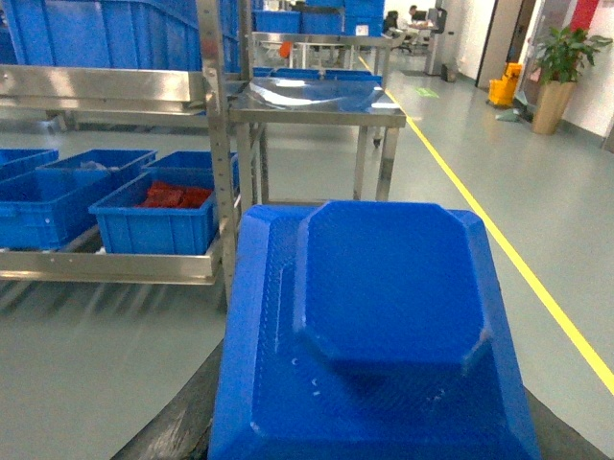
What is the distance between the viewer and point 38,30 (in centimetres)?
89.2

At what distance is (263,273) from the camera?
6.7 cm

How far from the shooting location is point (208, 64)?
102.9cm

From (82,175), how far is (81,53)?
30.93 inches

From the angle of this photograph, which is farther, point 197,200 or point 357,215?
point 197,200

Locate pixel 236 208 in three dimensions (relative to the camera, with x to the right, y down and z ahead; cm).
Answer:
(-27.6, -11.0, 134.0)

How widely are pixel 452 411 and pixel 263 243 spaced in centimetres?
4.2

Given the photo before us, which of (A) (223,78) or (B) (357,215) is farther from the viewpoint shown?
(A) (223,78)

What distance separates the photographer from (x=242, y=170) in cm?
127.6

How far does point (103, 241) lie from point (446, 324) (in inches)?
53.52

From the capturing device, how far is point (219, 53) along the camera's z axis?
1028 millimetres

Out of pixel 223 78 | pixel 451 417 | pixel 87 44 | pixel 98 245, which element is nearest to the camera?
pixel 451 417

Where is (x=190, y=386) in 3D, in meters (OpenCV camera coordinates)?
(-0.023, 0.027, 0.071)

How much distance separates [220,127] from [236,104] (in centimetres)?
14.3

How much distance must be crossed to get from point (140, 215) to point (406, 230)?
1.239 metres

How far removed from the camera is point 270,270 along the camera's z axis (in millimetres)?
67

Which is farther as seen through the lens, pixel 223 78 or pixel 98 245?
pixel 98 245

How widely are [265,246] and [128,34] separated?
1046mm

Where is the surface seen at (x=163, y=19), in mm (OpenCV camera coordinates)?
(-393, -570, 991)

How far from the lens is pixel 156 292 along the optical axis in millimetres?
1628

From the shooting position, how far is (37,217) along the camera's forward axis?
1.217 m

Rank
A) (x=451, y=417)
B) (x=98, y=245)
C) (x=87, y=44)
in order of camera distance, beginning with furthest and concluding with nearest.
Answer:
(x=98, y=245) → (x=87, y=44) → (x=451, y=417)

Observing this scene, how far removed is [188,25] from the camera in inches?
46.14
